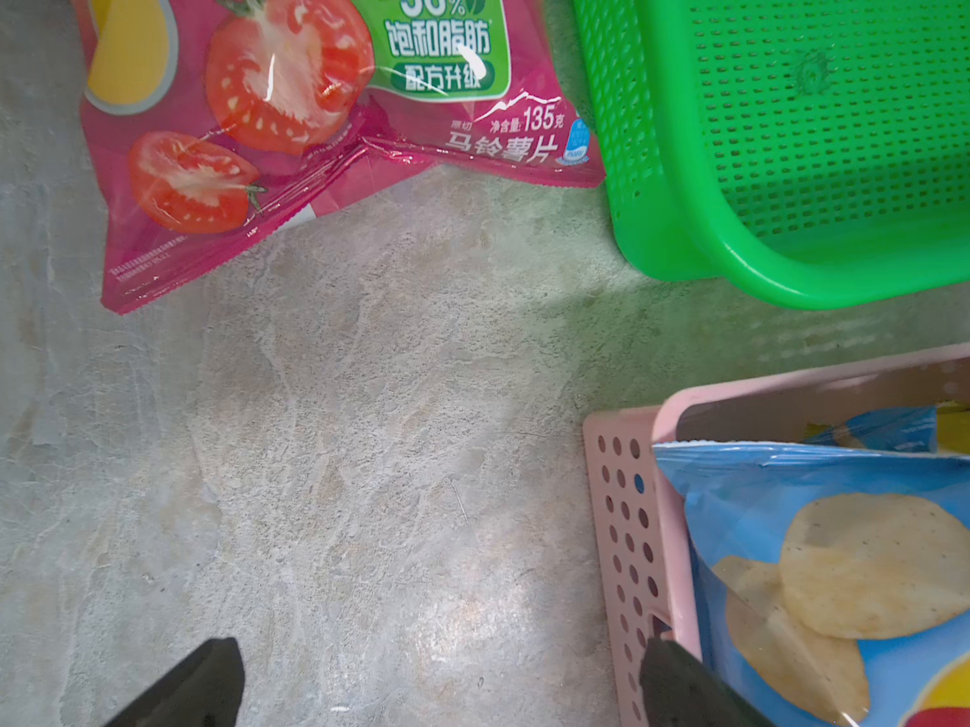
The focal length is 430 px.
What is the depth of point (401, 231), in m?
0.228
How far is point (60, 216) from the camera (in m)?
0.200
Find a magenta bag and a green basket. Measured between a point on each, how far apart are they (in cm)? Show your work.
Magenta bag: pixel (259, 111), depth ≈ 13.8 cm
Green basket: pixel (843, 150), depth ≈ 28.1 cm
Gap across the image ≈ 32.3 cm
Depth gap = 28.1 − 13.8 = 14.3 cm
Straight-line distance = √(gap across the image² + depth gap²) = √(32.3² + 14.3²) = 35.3 cm
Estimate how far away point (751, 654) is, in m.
0.152
